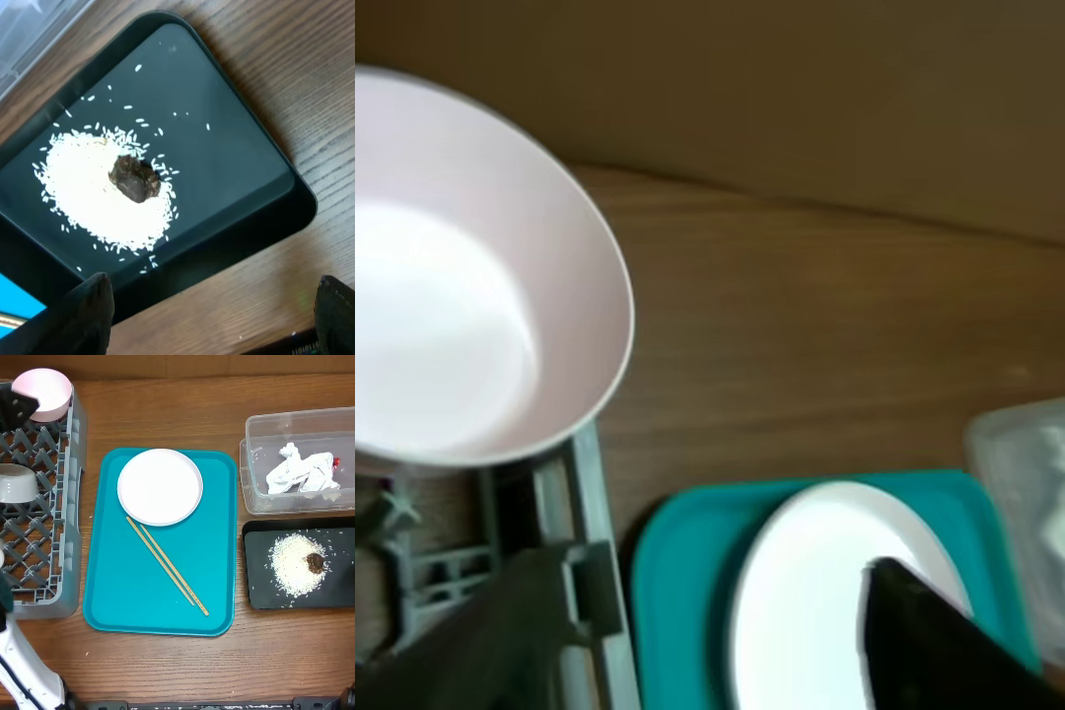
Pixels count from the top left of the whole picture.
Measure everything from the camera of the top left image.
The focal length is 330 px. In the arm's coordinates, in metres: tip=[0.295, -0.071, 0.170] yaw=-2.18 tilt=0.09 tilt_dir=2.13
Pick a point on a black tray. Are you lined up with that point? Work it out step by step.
Black tray: pixel (225, 155)
Going straight down, the gripper lands at: (222, 105)
Gap right in the image ≈ 0.003 m
Gap up in the image ≈ -0.042 m
Image right, in the arm's axes = (cos(yaw), sin(yaw)) = (cos(-2.18), sin(-2.18)) = (-0.572, -0.820)
Image up, in the arm's axes = (-sin(yaw), cos(yaw)) = (0.820, -0.572)
Move = gap right × image right + gap up × image up = 0.003 × (-0.572, -0.820) + (-0.042) × (0.820, -0.572) = (-0.036, 0.022) m
New position = tip + move = (0.295, -0.071) + (-0.036, 0.022) = (0.259, -0.049) m
Distance to move = √((-0.036)² + 0.022²) = 0.042 m
Lined up (within 0.02 m)? 0.042 ≥ 0.02, so no
